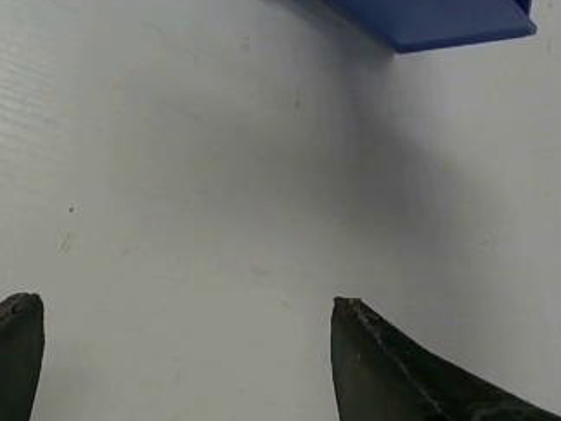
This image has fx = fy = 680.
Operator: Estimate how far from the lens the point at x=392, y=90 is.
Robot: 391 millimeters
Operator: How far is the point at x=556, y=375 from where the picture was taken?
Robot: 585 millimeters
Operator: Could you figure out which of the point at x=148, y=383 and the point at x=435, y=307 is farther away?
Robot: the point at x=435, y=307
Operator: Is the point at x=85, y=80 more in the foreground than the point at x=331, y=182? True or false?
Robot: true
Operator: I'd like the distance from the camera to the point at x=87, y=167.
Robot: 245 millimeters
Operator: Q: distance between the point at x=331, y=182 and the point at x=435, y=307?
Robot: 131 millimeters
